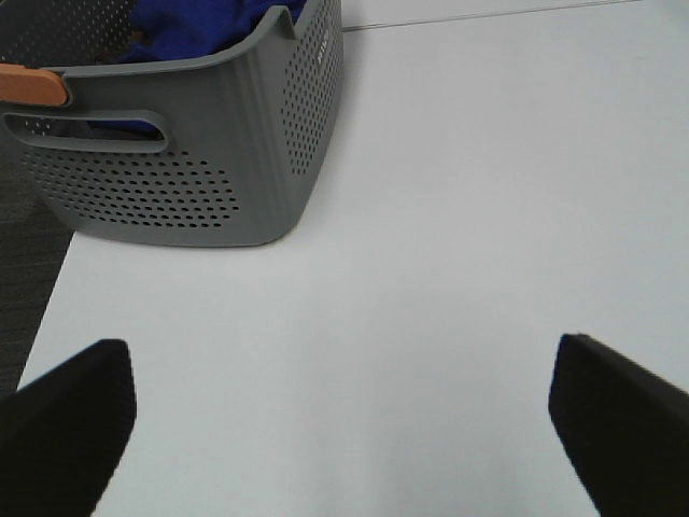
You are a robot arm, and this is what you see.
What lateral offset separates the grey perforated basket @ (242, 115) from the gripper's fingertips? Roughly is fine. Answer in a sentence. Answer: The arm's lateral step to align the jaws with the grey perforated basket @ (242, 115) is 6 cm left.
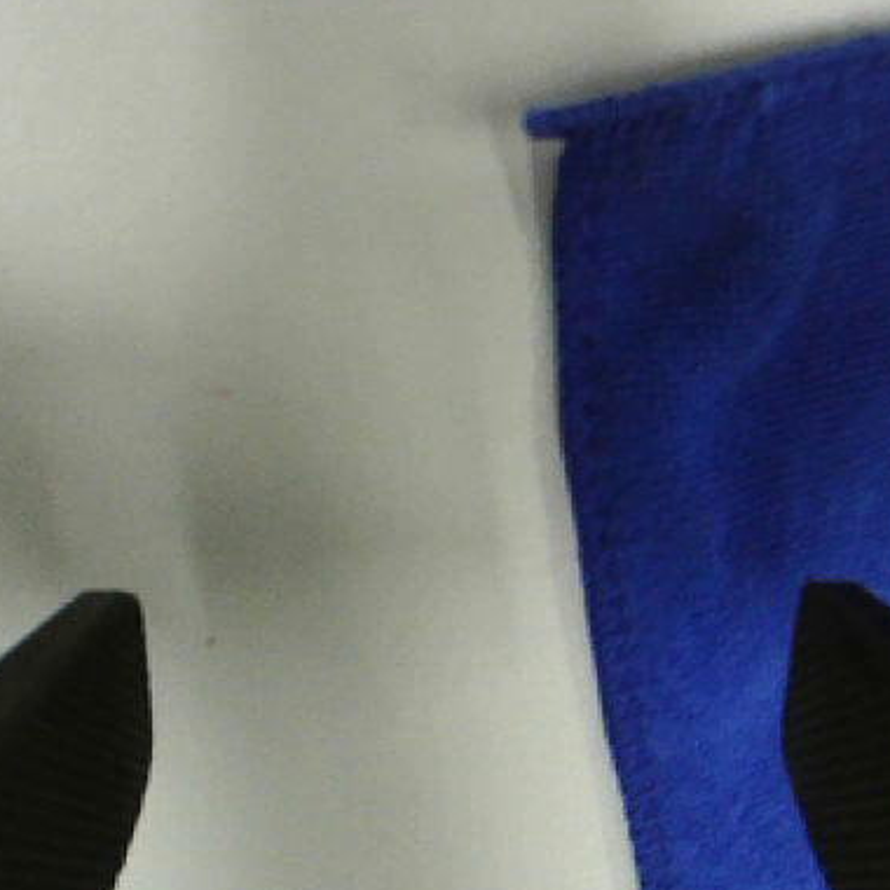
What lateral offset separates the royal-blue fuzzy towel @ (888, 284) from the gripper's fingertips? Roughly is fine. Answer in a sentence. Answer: The arm's lateral step to align the jaws with the royal-blue fuzzy towel @ (888, 284) is 5 cm right.
